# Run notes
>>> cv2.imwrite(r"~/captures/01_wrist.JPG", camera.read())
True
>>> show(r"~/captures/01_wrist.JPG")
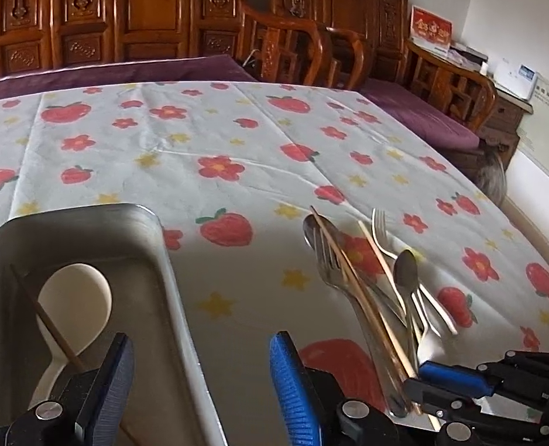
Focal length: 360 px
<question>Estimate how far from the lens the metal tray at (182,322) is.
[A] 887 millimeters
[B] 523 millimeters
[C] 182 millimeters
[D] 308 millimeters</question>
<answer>C</answer>
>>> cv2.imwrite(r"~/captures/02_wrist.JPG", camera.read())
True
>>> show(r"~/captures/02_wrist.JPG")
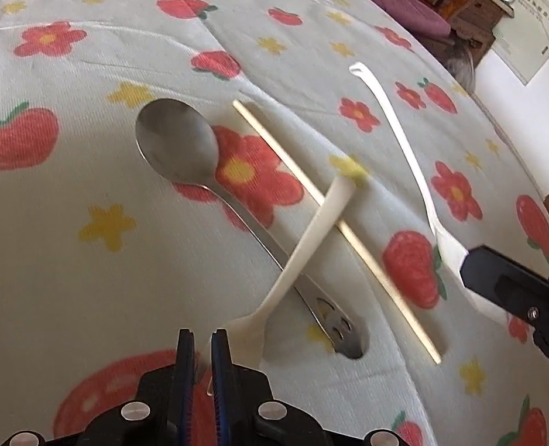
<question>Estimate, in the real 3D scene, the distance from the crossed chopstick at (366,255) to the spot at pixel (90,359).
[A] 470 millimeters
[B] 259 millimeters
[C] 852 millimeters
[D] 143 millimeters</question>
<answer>D</answer>
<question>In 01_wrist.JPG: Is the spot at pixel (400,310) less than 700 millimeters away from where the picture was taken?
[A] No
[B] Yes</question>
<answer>B</answer>
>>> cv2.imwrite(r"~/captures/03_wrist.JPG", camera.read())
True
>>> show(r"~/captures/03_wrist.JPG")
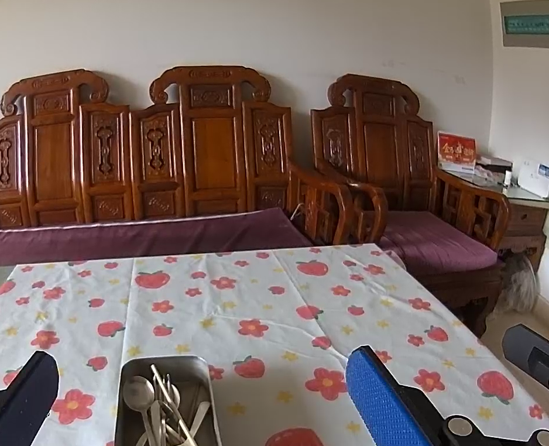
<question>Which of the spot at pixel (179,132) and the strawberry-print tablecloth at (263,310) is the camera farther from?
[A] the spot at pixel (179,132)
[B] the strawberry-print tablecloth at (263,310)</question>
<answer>A</answer>
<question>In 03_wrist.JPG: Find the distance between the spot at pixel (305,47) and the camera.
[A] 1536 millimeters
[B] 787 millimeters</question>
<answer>A</answer>
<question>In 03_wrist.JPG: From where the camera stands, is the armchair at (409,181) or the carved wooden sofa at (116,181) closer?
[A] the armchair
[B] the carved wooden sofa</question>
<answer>B</answer>
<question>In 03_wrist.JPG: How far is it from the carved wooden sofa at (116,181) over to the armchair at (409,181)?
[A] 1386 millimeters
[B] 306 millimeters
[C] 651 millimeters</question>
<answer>A</answer>
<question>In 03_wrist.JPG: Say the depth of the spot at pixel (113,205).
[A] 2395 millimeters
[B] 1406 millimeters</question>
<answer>B</answer>
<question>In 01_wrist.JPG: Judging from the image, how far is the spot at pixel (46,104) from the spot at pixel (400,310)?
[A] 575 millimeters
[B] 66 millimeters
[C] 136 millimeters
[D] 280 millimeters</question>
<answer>A</answer>
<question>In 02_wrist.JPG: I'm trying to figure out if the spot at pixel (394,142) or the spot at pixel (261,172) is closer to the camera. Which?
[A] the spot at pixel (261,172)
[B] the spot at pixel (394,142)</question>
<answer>A</answer>
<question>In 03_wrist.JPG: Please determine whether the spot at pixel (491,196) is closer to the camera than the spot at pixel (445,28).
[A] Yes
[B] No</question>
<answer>A</answer>
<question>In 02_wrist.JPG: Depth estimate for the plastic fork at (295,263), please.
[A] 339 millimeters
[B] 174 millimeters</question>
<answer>B</answer>
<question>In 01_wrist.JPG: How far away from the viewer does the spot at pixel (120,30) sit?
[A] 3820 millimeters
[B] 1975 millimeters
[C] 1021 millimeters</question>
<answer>C</answer>
